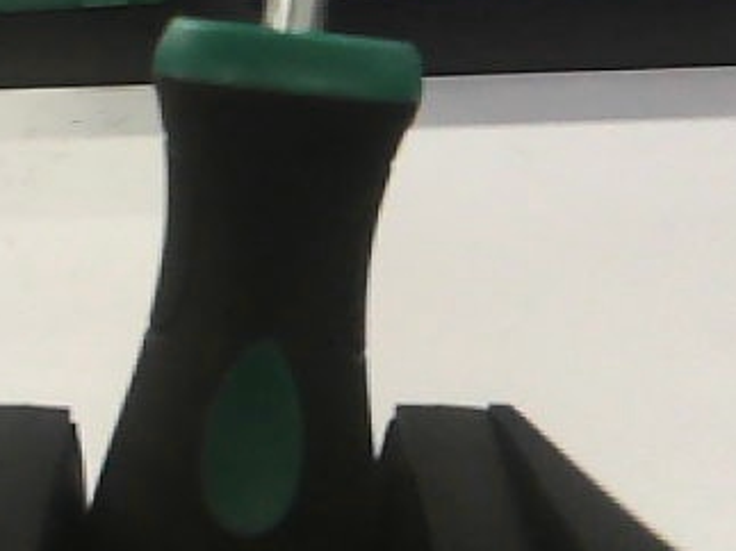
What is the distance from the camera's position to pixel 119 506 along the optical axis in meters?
0.099

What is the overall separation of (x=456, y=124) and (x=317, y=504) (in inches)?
26.39

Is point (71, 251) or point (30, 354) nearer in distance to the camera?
point (30, 354)

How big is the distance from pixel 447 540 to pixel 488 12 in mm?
743

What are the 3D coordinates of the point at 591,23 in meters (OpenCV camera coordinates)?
(0.153, -0.174, 0.791)

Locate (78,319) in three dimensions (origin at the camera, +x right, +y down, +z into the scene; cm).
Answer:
(-16.8, 2.6, 64.5)

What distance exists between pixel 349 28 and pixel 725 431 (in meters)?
0.383

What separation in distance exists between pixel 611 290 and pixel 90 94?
0.407 m

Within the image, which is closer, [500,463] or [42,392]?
[500,463]

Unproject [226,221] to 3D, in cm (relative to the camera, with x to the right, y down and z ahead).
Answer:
(-1.2, -0.5, 9.5)

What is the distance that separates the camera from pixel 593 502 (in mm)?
97

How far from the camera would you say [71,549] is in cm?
9.8

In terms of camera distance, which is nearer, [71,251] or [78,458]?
[78,458]

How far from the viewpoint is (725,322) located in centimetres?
61.4

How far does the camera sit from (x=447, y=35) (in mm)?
800

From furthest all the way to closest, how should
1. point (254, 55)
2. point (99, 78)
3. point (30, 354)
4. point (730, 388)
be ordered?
point (99, 78), point (30, 354), point (730, 388), point (254, 55)

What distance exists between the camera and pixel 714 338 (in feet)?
1.992

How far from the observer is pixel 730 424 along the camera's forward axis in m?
0.567

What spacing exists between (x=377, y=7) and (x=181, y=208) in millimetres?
741

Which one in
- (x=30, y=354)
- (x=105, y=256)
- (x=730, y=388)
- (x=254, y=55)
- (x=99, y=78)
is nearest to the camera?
(x=254, y=55)

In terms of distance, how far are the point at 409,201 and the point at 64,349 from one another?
0.746ft

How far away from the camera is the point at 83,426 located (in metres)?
0.571

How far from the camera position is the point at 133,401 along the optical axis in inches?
3.97
